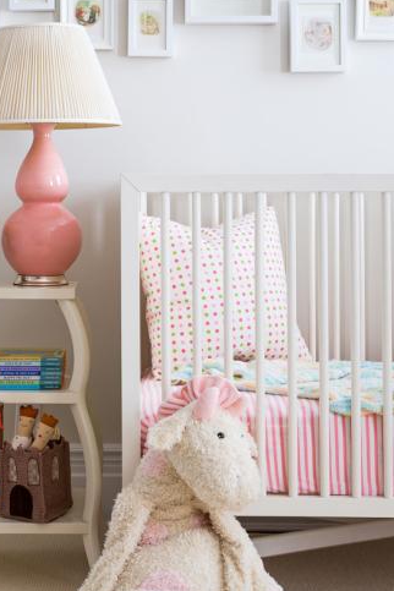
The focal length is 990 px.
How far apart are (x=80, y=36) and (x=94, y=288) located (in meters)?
0.69

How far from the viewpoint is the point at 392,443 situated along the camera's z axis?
192 cm

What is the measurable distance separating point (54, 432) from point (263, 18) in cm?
113

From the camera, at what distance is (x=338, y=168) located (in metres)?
2.53

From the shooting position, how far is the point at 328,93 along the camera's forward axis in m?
2.50

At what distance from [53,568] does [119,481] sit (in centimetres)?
35

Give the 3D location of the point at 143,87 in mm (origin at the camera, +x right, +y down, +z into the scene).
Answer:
(-133, -524, 2469)

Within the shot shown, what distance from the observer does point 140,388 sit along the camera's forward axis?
198 cm

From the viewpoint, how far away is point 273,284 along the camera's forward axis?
2.34 meters

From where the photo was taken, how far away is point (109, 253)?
2.51 meters

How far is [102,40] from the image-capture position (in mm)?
2432

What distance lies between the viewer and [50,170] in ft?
7.15

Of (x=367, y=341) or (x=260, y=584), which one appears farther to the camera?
(x=367, y=341)

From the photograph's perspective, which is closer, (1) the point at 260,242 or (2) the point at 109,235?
(1) the point at 260,242

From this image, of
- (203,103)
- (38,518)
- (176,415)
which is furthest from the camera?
(203,103)

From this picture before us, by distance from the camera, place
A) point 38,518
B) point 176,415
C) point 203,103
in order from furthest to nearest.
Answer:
point 203,103, point 38,518, point 176,415

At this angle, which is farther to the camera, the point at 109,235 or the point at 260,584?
the point at 109,235

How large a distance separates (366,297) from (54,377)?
0.84m

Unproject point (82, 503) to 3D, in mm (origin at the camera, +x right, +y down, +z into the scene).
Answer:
(-260, 467, 2290)

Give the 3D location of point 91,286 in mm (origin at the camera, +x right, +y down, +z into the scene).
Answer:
(-269, -22, 2523)

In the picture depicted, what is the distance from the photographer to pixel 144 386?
2.02 meters

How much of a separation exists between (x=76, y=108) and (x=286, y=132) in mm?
677

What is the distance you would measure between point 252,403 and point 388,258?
1.24ft
